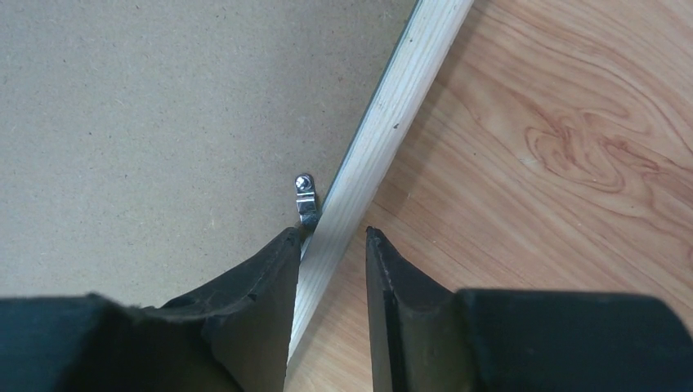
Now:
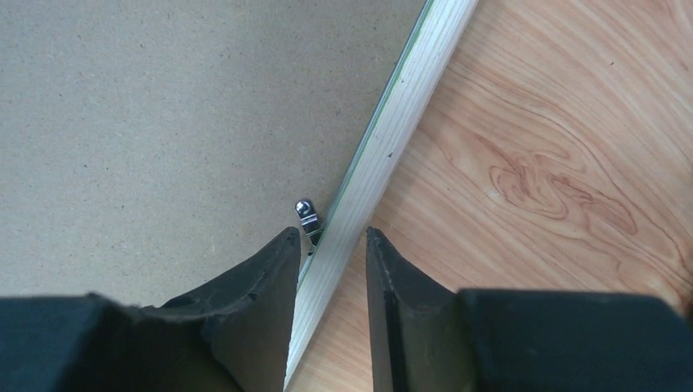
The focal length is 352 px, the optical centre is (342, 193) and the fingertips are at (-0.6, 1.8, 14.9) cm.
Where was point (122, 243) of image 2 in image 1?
[126, 213]
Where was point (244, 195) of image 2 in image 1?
[243, 168]
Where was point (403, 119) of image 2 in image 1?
[411, 84]
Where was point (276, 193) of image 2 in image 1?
[275, 167]
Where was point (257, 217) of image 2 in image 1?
[255, 191]
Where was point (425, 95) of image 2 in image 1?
[439, 54]
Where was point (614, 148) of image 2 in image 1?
[690, 103]
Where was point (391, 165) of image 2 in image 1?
[398, 137]
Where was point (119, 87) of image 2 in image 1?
[118, 52]
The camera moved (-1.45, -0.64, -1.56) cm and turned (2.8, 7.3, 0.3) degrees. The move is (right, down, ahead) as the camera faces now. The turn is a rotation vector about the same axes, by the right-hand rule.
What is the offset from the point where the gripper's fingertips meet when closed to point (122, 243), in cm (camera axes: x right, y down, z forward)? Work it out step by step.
Match in image 1: (126, 213)
Lens distortion: small
With the camera's turn undone = (126, 213) rotated by (-2.8, -7.3, -0.3) degrees = (58, 234)
Disparity in x = 58 − 122 = -64 px
Pixels from centre = 58 − 342 = -284 px
Depth = (focal length × move right − pixels from centre × move ahead) ÷ disparity = (352 × (-1.45) − (-284) × (-1.56)) ÷ (-64) = (-510.4 − 443.04) ÷ (-64) = -953.44 ÷ (-64) = 14.9 cm
Right of the camera ≈ -9.5 cm
Down from the camera ≈ 2.1 cm
Offset = (right, down, depth) − fingertips = (-9.5, 2.1, 14.9) − (-0.6, 1.8, 14.9) = (-8.9, 0.3, 0.0) cm
Is that point where the fingertips would close? no
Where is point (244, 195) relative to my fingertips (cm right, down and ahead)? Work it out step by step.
Match in image 1: (243, 168)
Lens distortion: small
With the camera's turn undone = (243, 168) rotated by (-2.8, -7.3, -0.3) degrees = (193, 185)
Disparity in x = 193 − 244 = -51 px
Pixels from centre = 193 − 342 = -149 px
Depth = (focal length × move right − pixels from centre × move ahead) ÷ disparity = (352 × (-1.45) − (-149) × (-1.56)) ÷ (-51) = (-510.4 − 232.44) ÷ (-51) = -742.84 ÷ (-51) = 14.6 cm
Right of the camera = (x − centre x) × depth ÷ focal length = (244 − 342) × 14.6 ÷ 352 = -4.1 cm
Down from the camera = (y − centre y) × depth ÷ focal length = (195 − 193) × 14.6 ÷ 352 = 0.1 cm
Offset = (right, down, depth) − fingertips = (-4.1, 0.1, 14.6) − (-0.6, 1.8, 14.9) = (-3.5, -1.7, -0.3) cm
Is that point where the fingertips would close? maybe
